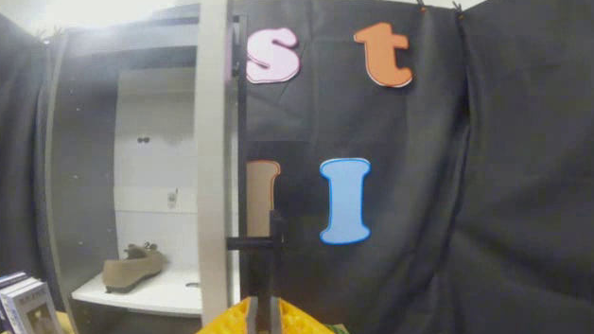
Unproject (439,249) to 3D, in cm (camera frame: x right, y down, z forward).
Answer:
(50.1, 31.9, 96.3)

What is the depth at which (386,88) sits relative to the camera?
3.110 feet

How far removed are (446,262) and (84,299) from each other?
3.547ft

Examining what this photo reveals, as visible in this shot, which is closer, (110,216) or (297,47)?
(110,216)

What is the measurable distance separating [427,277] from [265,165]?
0.726 m

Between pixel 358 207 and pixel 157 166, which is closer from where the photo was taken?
pixel 157 166

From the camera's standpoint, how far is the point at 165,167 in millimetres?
757

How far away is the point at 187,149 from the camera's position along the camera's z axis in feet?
2.522

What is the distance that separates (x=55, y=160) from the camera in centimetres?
45.6

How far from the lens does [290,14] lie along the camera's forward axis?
0.962 m

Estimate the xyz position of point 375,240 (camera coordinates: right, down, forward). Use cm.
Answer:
(25.7, 27.0, 95.8)

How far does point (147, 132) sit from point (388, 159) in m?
0.719

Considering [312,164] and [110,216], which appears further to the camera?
[312,164]

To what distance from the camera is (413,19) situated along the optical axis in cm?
93.4

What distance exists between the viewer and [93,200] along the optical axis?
61.1cm

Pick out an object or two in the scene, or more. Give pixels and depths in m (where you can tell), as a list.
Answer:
- pale cabinet door [217,107]
- thin black door handle [258,245]
- shoe cabinet [78,183]: 0.545 m
- brown shoe [133,267]: 0.545 m

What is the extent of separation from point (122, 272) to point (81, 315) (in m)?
0.181

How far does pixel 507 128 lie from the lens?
0.774 metres
